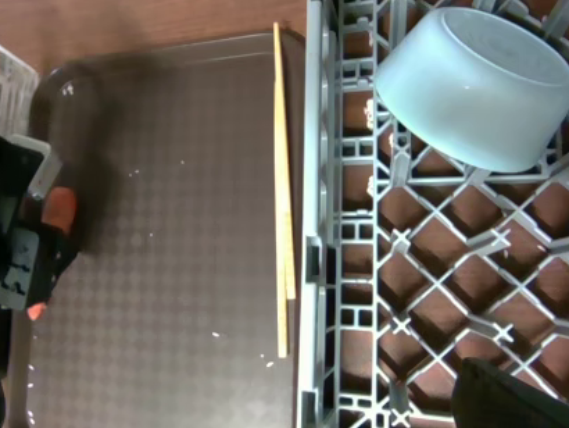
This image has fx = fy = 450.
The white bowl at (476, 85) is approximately 3.9 in in width.
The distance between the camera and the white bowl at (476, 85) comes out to 9.5 in.
